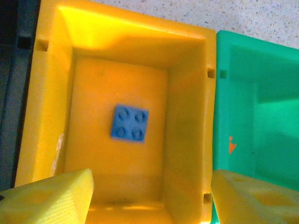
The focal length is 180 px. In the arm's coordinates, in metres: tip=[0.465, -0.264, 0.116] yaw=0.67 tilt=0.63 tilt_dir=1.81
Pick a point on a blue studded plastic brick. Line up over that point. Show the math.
Blue studded plastic brick: pixel (130, 122)
Spot straight below the gripper: (124, 153)
Offset right in the picture ~ 0.003 m
Offset up in the picture ~ 0.032 m
Picture right, in the arm's axes = (cos(yaw), sin(yaw)) = (cos(0.67), sin(0.67)) = (0.784, 0.621)
Picture up, in the arm's axes = (-sin(yaw), cos(yaw)) = (-0.621, 0.784)
Move = offset right * picture right + offset up * picture up = 0.003 * (0.784, 0.621) + 0.032 * (-0.621, 0.784) = (-0.018, 0.027) m
Target = tip + move = (0.465, -0.264) + (-0.018, 0.027) = (0.447, -0.237) m
Distance to move = sqrt((-0.018)**2 + 0.027**2) = 0.032 m
Already lined up (within 0.02 m)? 0.032 >= 0.02, so no
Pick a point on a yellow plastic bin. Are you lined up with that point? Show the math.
Yellow plastic bin: pixel (186, 117)
Spot straight below the gripper: (124, 153)
Offset right in the picture ~ 0.044 m
Offset up in the picture ~ 0.036 m
Picture right, in the arm's axes = (cos(yaw), sin(yaw)) = (cos(0.67), sin(0.67)) = (0.784, 0.621)
Picture up, in the arm's axes = (-sin(yaw), cos(yaw)) = (-0.621, 0.784)
Move = offset right * picture right + offset up * picture up = 0.044 * (0.784, 0.621) + 0.036 * (-0.621, 0.784) = (0.012, 0.056) m
Target = tip + move = (0.465, -0.264) + (0.012, 0.056) = (0.477, -0.208) m
Distance to move = sqrt(0.012**2 + 0.056**2) = 0.057 m
Lined up (within 0.02 m)? 0.057 >= 0.02, so no
